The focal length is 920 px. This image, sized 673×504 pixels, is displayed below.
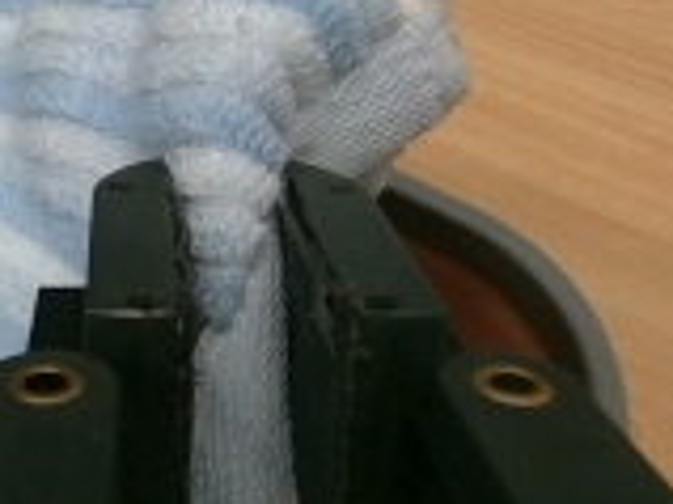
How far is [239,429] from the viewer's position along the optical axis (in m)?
0.09

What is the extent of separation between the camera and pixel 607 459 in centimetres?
6.5

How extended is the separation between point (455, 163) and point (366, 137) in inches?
6.38

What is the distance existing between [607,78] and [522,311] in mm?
181

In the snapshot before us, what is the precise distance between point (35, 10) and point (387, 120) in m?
0.08

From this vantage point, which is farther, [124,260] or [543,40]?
[543,40]

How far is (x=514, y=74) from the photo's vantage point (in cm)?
31.8

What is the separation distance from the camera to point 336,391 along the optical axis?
7.9 cm

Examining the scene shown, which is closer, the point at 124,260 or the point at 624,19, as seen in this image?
the point at 124,260

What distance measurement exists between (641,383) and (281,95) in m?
0.16

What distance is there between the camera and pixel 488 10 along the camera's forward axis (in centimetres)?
33.8

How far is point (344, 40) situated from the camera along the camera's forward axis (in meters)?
0.12

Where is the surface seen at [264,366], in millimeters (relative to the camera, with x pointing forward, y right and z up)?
(93, -8, -11)

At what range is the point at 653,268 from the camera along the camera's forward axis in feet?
0.89

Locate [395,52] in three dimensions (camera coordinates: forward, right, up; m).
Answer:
(0.129, 0.008, 0.027)

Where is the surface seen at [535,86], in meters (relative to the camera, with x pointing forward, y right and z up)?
(0.315, 0.062, 0.054)

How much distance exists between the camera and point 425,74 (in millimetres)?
131

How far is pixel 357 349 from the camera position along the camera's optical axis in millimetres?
75

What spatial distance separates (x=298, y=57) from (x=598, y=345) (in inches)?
2.50

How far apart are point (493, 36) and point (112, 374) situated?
0.28 metres
